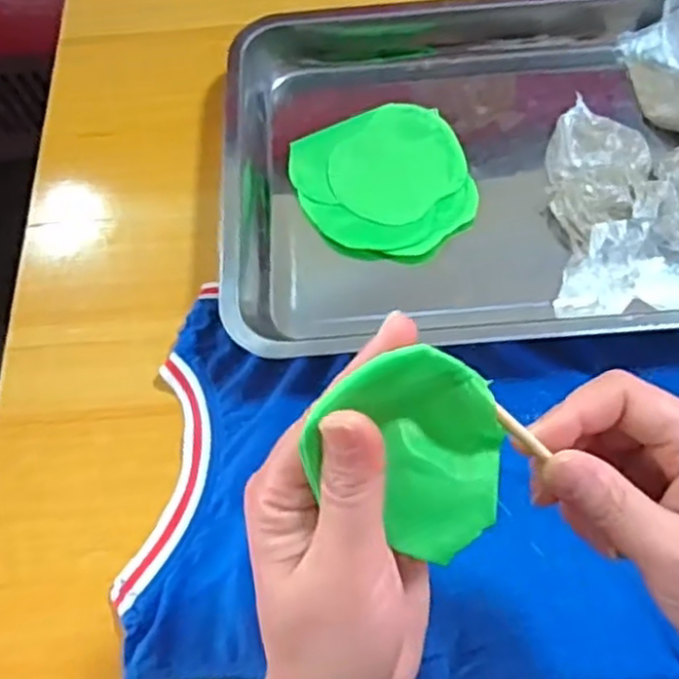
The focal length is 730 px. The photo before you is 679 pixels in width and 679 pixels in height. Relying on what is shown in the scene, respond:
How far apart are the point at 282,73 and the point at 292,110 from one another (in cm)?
3.1

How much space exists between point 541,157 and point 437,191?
0.271 ft

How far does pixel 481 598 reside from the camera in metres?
0.395

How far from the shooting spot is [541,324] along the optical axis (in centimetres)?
44.3

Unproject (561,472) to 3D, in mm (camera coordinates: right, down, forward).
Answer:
(76, 45, 245)

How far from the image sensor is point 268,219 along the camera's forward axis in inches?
19.25

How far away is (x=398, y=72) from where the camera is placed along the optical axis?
21.32 inches

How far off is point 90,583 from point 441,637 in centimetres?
19.7

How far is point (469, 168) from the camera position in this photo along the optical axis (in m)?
0.490

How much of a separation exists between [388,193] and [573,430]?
27.7cm

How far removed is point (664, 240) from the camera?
0.446 meters

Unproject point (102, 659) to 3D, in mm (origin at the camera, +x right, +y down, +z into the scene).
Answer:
(-123, 169, 412)

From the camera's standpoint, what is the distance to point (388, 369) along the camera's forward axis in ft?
0.699

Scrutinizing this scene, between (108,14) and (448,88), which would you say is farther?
(108,14)

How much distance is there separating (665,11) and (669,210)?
0.171 metres

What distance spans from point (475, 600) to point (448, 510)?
183 millimetres

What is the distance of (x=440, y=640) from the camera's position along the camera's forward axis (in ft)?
1.296

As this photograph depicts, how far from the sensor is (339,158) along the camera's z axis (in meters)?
0.500

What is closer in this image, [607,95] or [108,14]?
[607,95]

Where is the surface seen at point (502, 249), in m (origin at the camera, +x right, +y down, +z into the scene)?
(0.111, -0.061, 0.480)
